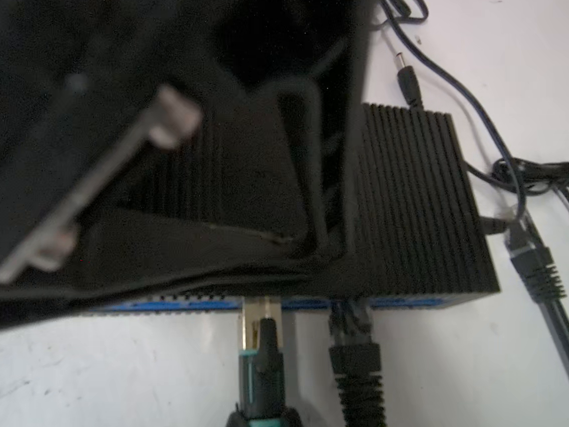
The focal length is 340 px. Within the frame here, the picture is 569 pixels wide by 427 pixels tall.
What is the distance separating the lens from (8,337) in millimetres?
86

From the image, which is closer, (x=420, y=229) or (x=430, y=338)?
(x=420, y=229)

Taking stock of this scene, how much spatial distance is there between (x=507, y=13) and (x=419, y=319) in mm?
254

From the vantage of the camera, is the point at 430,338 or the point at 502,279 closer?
the point at 430,338

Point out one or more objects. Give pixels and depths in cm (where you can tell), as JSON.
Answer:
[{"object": "switch", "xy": [421, 198], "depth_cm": 12.1}, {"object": "plug", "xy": [260, 348], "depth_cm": 8.9}, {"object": "black cable", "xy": [356, 369]}]

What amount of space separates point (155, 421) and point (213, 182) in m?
0.066

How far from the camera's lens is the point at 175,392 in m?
0.096

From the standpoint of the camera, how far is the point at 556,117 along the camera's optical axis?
0.240 meters

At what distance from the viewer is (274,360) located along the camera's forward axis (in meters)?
0.089

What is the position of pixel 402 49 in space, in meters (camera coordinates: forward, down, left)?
(0.208, -0.089, -0.068)

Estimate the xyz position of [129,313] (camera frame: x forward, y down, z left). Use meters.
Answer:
(0.098, 0.029, 0.047)

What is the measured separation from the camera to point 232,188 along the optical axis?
99mm

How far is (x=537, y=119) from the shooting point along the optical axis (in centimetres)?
23.1

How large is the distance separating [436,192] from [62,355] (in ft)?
0.424

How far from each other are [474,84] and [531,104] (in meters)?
0.047

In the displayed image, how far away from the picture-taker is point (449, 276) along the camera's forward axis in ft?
0.364

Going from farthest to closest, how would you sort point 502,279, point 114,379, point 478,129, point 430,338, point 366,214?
point 478,129, point 502,279, point 430,338, point 366,214, point 114,379

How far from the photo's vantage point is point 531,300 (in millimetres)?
165
